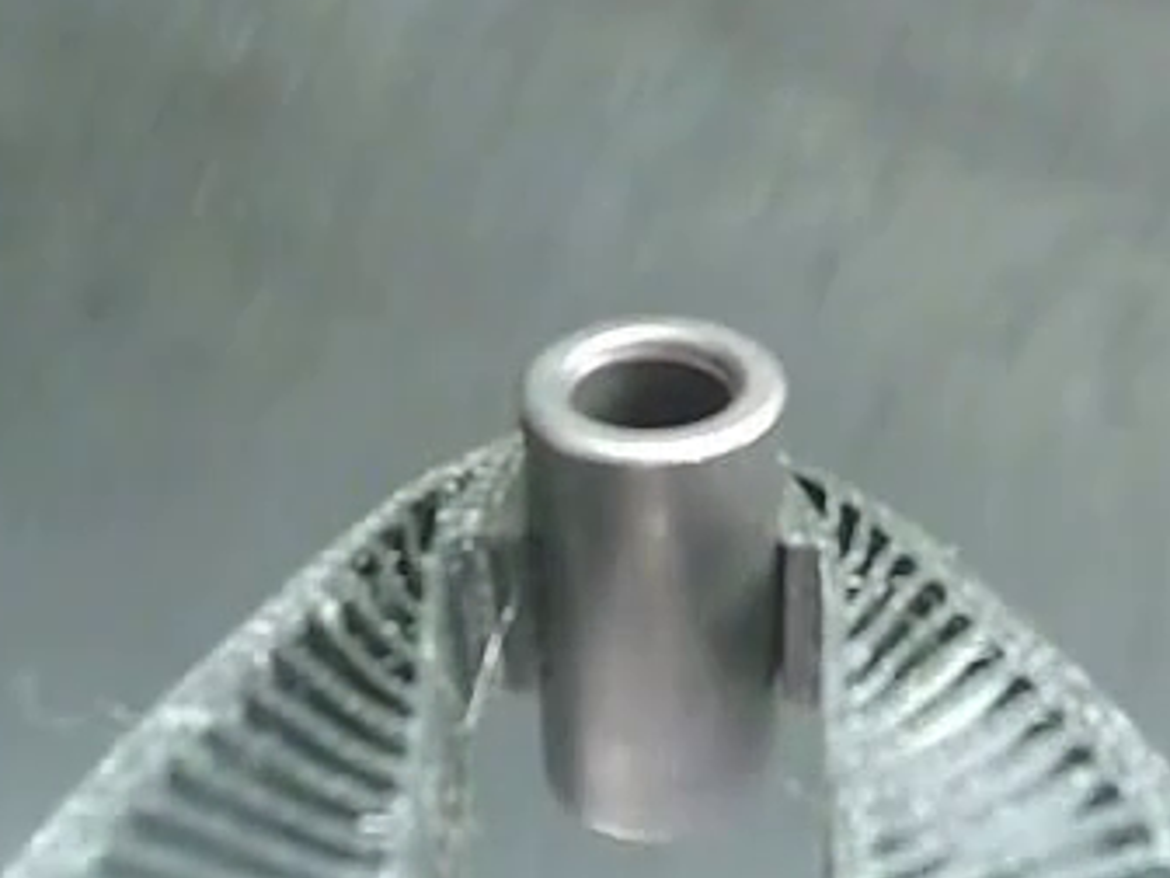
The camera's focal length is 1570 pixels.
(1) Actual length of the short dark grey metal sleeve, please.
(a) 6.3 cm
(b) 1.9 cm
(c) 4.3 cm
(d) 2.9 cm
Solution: c
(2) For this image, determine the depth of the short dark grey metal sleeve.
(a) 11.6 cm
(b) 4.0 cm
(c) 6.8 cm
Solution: a
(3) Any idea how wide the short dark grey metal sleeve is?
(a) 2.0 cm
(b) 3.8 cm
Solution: a
